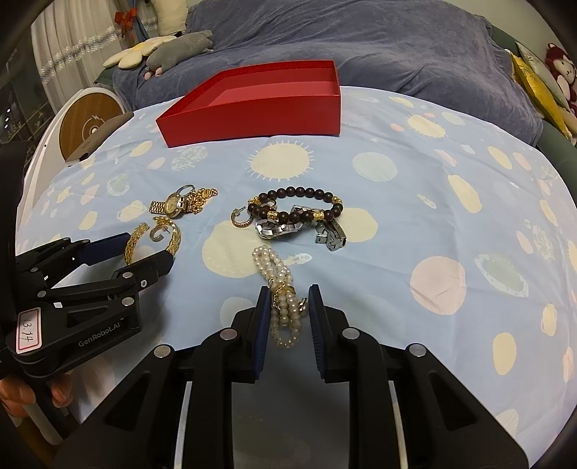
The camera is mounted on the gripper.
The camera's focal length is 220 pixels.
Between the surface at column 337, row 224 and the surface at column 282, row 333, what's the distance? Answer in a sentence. The surface at column 282, row 333 lies at a distance from the surface at column 337, row 224 of about 82 mm.
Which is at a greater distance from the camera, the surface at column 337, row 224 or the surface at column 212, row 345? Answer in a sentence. As for the surface at column 337, row 224 and the surface at column 212, row 345, the farther away is the surface at column 337, row 224.
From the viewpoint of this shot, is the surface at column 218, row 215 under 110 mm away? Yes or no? no
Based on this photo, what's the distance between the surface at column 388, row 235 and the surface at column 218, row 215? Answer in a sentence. Taking depth into account, the surface at column 388, row 235 and the surface at column 218, row 215 are 137 mm apart.
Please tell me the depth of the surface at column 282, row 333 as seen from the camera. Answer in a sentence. The surface at column 282, row 333 lies at roughly 117 mm from the camera.
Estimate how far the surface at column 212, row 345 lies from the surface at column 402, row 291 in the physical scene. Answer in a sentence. Going straight from the surface at column 402, row 291 to the surface at column 212, row 345 covers 116 mm.
